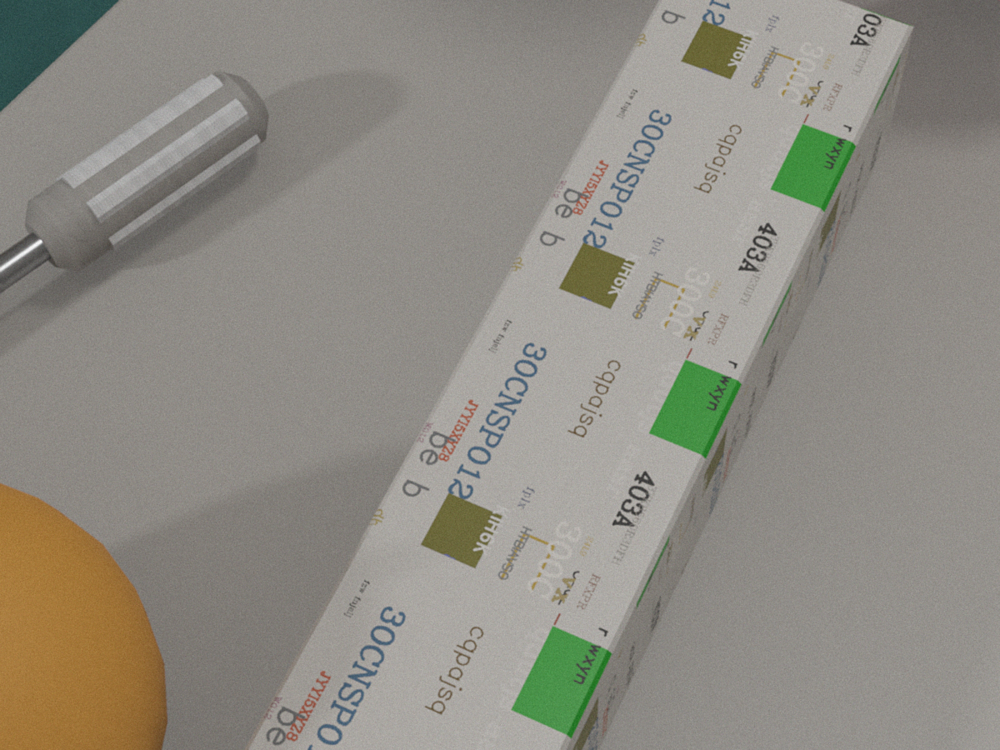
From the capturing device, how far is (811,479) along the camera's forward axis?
0.383m

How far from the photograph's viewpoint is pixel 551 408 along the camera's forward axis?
34.8cm

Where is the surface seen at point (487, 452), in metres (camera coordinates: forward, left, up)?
(0.345, 0.002, -0.013)

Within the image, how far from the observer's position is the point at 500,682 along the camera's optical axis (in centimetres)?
32.6

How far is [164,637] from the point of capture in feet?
1.219

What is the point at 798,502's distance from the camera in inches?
14.98

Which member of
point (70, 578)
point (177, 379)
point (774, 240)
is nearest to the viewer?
point (70, 578)

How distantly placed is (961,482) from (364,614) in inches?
4.57

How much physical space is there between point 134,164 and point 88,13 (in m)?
1.106

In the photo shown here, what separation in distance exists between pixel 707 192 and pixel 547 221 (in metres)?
0.028

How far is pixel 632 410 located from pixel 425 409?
0.056 m

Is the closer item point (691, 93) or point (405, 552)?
point (405, 552)

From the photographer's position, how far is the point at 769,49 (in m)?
0.381

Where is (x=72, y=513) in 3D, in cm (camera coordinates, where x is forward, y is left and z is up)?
(38.3, 7.7, -2.5)

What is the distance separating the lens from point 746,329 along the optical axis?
1.162 ft

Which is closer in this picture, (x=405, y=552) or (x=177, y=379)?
(x=405, y=552)

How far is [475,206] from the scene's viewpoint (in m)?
0.412

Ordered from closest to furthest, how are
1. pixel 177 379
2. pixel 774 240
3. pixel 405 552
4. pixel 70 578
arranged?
1. pixel 70 578
2. pixel 405 552
3. pixel 774 240
4. pixel 177 379

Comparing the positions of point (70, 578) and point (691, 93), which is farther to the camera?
point (691, 93)

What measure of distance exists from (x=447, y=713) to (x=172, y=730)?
0.206 ft

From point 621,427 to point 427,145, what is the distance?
0.317 ft

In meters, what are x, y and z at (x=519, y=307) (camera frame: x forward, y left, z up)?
(0.357, -0.003, 0.011)

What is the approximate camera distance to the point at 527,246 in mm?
363
